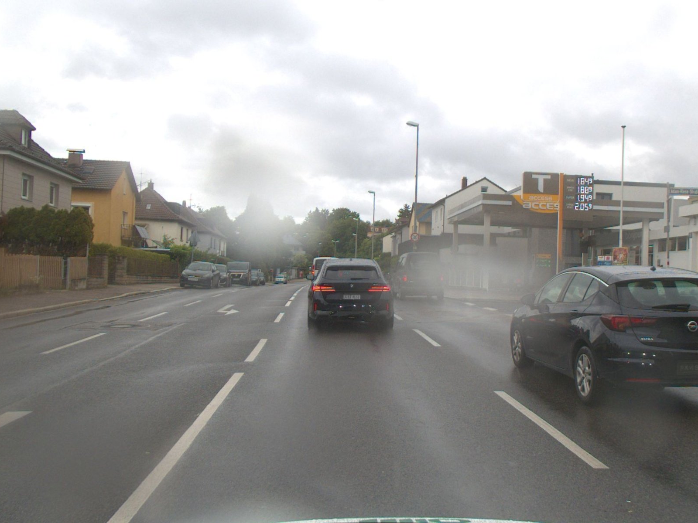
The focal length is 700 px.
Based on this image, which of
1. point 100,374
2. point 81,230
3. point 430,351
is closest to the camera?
point 100,374

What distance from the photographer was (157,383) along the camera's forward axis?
875cm

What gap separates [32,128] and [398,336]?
33753mm

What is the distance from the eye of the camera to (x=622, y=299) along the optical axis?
687 centimetres

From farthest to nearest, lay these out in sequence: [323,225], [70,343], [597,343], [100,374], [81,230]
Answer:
[81,230]
[323,225]
[70,343]
[100,374]
[597,343]

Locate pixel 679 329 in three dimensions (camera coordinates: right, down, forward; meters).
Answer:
(2.95, 0.58, 6.16)

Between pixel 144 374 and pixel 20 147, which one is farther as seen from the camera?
pixel 20 147

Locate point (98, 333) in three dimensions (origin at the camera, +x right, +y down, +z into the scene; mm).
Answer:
(-5052, 1386, 14447)

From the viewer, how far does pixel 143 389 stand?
8.37 m

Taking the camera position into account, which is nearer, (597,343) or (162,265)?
(597,343)

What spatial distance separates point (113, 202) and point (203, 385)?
51.4m

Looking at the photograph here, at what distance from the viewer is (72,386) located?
8.58m

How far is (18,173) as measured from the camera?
3712cm

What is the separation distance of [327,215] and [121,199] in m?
48.7

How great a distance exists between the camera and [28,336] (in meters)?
14.0

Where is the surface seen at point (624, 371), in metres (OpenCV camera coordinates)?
(2.65, 1.01, 6.66)

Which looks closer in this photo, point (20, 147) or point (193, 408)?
point (193, 408)

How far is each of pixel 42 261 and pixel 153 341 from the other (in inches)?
726

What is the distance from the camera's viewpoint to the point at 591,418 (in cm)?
703

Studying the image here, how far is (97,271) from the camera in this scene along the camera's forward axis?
32.3 metres

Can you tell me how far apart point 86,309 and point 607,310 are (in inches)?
694

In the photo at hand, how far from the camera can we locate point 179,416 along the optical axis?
275 inches

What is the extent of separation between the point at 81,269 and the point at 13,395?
2286 cm
